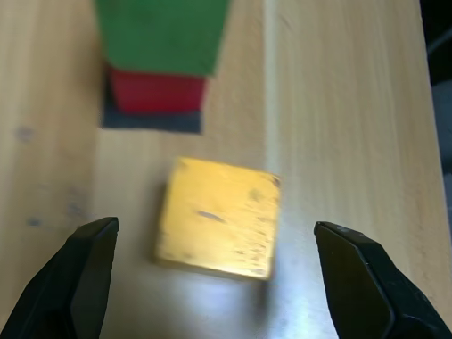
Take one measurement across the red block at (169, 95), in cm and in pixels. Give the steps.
Real span ≈ 3.8 cm
Endpoints: (113, 89), (201, 99)
Apparent span = √((201 - 113)² + (99 - 89)²) = 89 px
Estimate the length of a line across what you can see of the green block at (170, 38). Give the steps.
Real span ≈ 3.9 cm
Endpoints: (103, 38), (220, 38)
Apparent span = 220 - 103 = 117 px
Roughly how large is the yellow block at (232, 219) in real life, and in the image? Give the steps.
Real span ≈ 3.7 cm
Endpoints: (163, 208), (276, 227)
Apparent span = √((276 - 163)² + (227 - 208)²) = 115 px
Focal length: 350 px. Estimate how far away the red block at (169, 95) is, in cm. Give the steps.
Distance = focal length · real span / apparent span = 350 · 3.8 / 89 = 14.9 cm
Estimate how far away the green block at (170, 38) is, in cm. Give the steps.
Distance = focal length · real span / apparent span = 350 · 3.9 / 117 = 11.7 cm
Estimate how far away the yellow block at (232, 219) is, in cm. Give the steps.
Distance = focal length · real span / apparent span = 350 · 3.7 / 115 = 11.3 cm
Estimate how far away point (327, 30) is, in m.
0.182
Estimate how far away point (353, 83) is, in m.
0.175
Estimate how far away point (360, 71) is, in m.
0.177
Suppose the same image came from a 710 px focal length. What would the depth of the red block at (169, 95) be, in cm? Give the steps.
Distance = focal length · real span / apparent span = 710 · 3.8 / 89 = 30.3 cm
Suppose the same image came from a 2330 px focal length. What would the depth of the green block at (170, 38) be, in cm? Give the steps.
Distance = focal length · real span / apparent span = 2330 · 3.9 / 117 = 77.7 cm
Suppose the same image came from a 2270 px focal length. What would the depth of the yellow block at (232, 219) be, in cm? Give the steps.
Distance = focal length · real span / apparent span = 2270 · 3.7 / 115 = 73.0 cm
